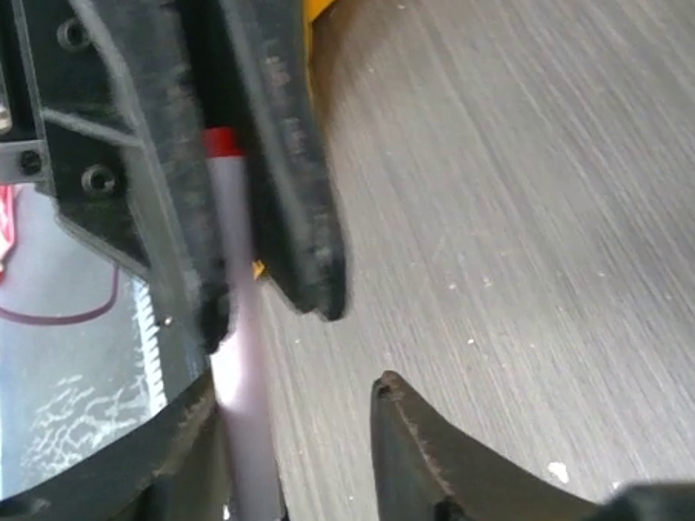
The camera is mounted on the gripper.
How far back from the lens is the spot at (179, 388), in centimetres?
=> 55 cm
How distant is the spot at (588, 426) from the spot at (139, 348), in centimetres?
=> 42 cm
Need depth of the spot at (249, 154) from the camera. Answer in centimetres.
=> 11 cm
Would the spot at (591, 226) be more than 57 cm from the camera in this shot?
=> no
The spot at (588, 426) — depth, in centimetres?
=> 32 cm
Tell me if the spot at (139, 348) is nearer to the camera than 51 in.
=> yes
